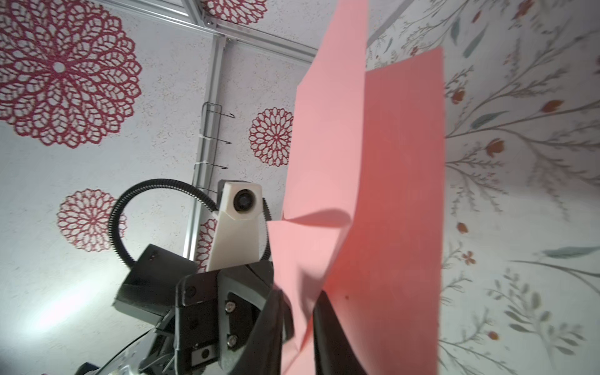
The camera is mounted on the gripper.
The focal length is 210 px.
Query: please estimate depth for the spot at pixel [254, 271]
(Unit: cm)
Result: 17.0 centimeters
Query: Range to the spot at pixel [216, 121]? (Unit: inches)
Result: 23.2 inches
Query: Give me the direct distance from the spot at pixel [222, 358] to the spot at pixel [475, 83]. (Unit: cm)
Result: 32.5 centimeters
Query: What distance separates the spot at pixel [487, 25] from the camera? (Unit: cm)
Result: 21.1 centimeters
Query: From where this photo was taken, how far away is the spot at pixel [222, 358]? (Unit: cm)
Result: 15.4 centimeters
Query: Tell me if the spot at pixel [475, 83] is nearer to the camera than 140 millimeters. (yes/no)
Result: no
